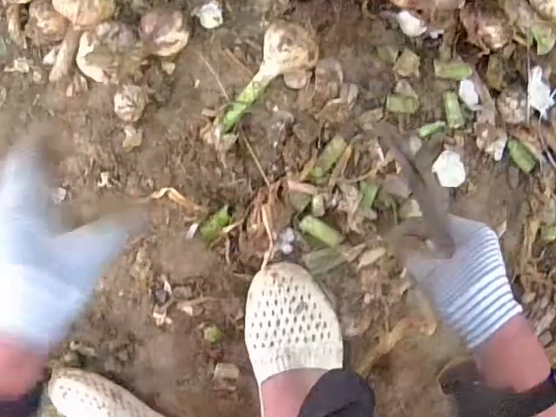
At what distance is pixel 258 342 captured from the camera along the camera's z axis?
46.2 centimetres

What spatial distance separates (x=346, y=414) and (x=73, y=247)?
0.208 metres

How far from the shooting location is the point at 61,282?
0.263 metres

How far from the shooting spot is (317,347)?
0.466m

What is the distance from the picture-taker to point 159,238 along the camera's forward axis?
1.649ft

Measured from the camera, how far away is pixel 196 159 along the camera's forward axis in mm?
484

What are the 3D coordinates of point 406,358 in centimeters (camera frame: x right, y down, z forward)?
(13.9, 15.6, 49.3)

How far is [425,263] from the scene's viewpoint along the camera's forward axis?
0.364 metres

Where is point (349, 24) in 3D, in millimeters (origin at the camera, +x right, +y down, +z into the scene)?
(74, -177, 456)

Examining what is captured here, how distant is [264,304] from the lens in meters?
0.461

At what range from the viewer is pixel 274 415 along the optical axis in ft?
1.483

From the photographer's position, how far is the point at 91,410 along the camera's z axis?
1.597 feet

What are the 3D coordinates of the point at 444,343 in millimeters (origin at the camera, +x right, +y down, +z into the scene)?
(183, 143, 499)

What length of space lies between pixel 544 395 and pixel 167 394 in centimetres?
40.2
